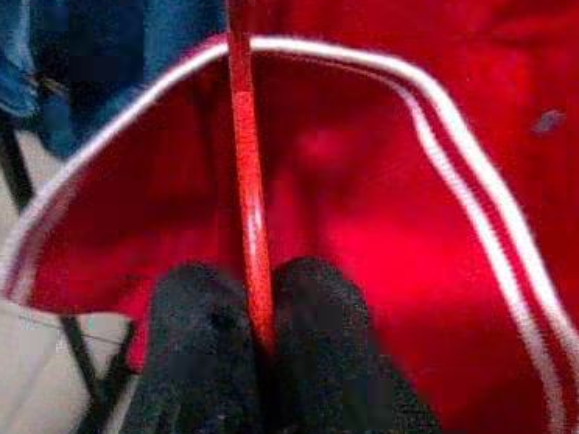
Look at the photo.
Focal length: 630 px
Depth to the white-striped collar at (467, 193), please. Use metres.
Estimated at 0.12m.
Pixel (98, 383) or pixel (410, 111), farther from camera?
Pixel (98, 383) is deeper.
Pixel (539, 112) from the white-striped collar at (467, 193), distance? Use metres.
About 0.19m, straight-line.
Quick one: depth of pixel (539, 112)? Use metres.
Close to 0.29m.
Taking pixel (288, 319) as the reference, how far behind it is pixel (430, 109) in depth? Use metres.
Estimated 0.04m.
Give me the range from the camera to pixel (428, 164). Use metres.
Somewhere near 0.12m.
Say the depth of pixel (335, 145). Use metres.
Looks like 0.13m.
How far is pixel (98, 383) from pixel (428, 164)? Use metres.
Roughly 0.72m in a straight line.
